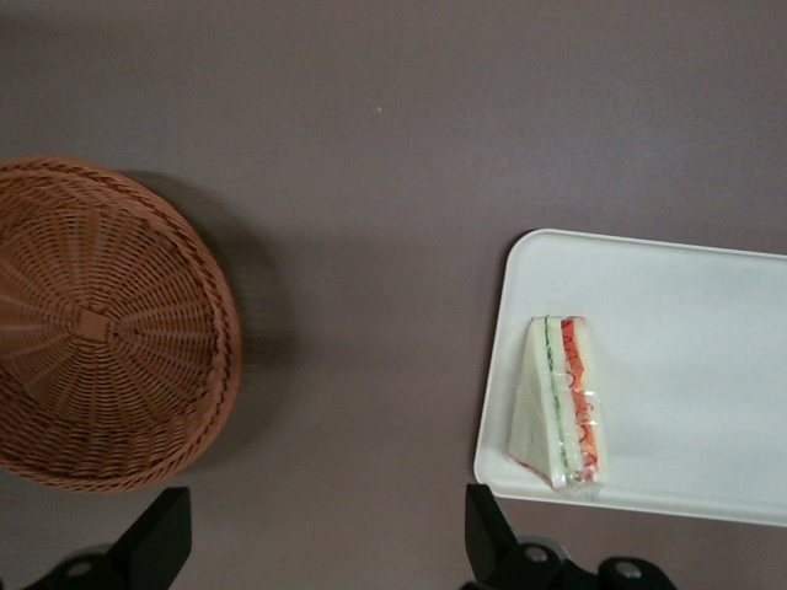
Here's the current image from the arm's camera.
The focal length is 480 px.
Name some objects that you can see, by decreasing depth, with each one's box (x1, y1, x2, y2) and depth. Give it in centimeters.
white tray: [475, 230, 787, 526], 44.1 cm
brown wicker basket: [0, 157, 241, 492], 44.0 cm
wrapped sandwich: [509, 316, 606, 490], 37.8 cm

